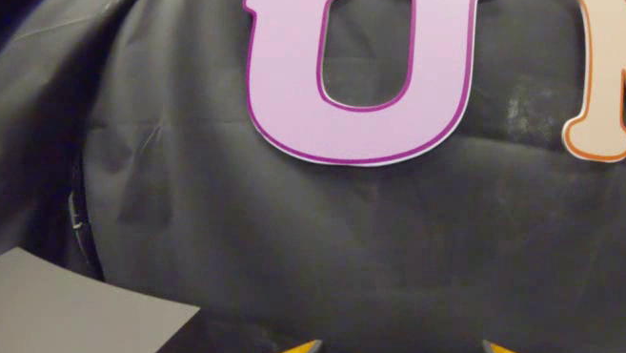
The point at (499, 74) and the point at (351, 218): how much farther off is the second one (centimetres)?

~9.7 cm

Please report the distance between the lens and the black cloth wall at (407, 256). Measure in centimetres.

~34.9 cm

distance from camera to the point at (481, 202) (centimetres)?

~30.7 cm

Which one's further back, the point at (412, 285) or the point at (625, 140)?

the point at (412, 285)

What depth does the camera see the point at (392, 89) at (centimetres)?

~32.6 cm

